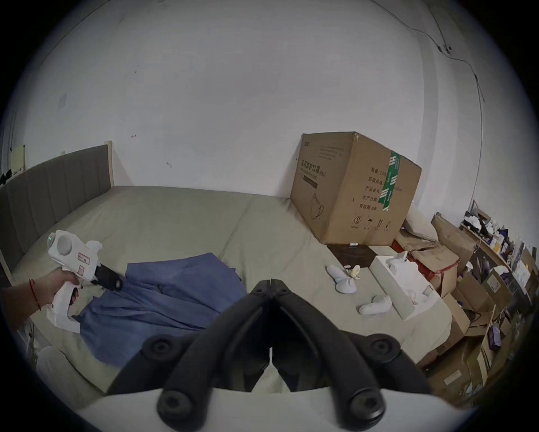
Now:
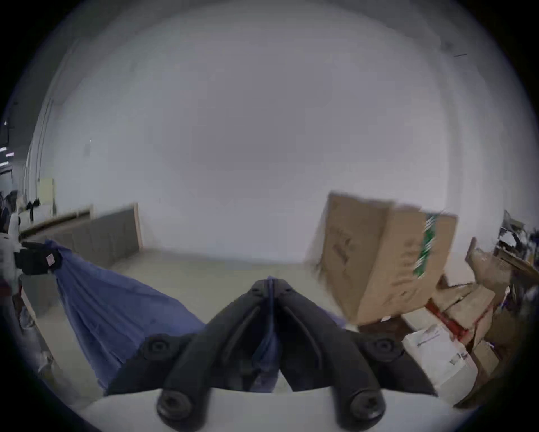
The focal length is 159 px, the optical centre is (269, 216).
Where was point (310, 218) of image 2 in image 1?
[283, 154]
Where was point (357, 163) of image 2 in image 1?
[332, 112]
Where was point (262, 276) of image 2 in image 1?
[234, 203]
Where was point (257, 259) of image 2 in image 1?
[229, 190]
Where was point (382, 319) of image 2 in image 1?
[351, 244]
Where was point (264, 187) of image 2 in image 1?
[242, 121]
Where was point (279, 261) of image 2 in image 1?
[250, 194]
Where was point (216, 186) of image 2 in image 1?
[195, 118]
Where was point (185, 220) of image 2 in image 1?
[159, 152]
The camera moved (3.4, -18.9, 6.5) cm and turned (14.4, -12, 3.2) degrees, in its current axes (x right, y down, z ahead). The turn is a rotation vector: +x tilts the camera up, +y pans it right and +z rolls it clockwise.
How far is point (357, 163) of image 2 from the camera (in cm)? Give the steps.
In image 1: (332, 112)
Lens distortion: too large to triangulate
Depth by eye ≈ 95.7 cm
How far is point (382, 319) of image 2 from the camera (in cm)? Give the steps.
In image 1: (351, 244)
Lens distortion: too large to triangulate
Depth by eye ≈ 50.2 cm
